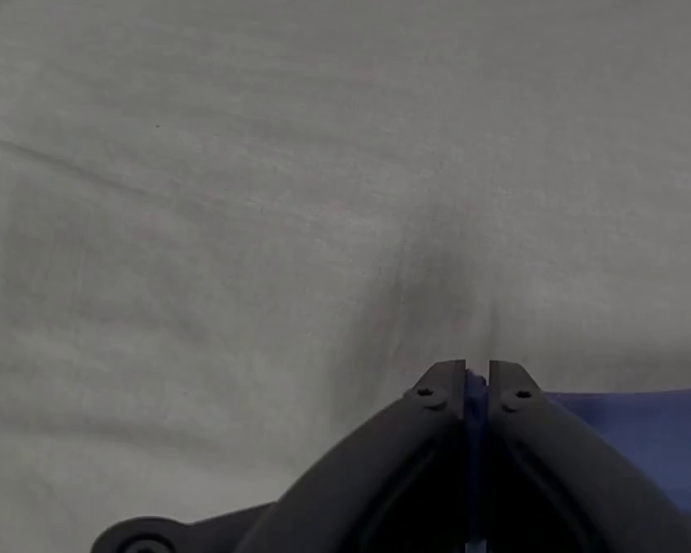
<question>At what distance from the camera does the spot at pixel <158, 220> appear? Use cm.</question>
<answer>31.1 cm</answer>
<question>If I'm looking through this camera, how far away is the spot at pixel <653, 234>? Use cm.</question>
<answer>28.2 cm</answer>
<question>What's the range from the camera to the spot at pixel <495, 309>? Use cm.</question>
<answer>26.6 cm</answer>
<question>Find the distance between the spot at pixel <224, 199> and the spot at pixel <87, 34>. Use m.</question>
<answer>0.325 m</answer>
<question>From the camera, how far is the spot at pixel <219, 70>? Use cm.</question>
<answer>39.4 cm</answer>
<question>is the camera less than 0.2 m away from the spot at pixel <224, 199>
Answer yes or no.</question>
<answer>No</answer>
